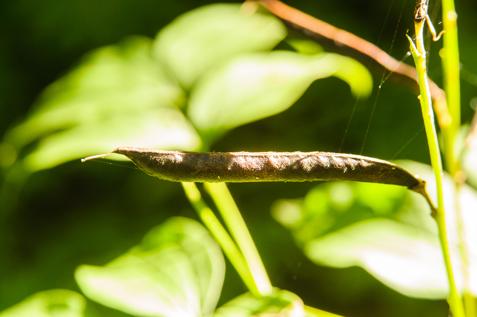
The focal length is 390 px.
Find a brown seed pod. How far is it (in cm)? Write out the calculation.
Position in the image: (270, 166)
Edge pixels: (84, 159), (425, 183)
Size in the image = √((425 − 84)² + (183 − 159)²) = 342 px
True size ≈ 5.0 cm
Distance = focal length × true size / size in the image = 390 × 5.0 / 342 = 5.7 cm
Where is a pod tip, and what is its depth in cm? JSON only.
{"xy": [95, 157], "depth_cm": 5.4}
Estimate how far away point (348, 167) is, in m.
0.057
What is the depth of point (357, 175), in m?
0.057
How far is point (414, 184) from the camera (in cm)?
5.6
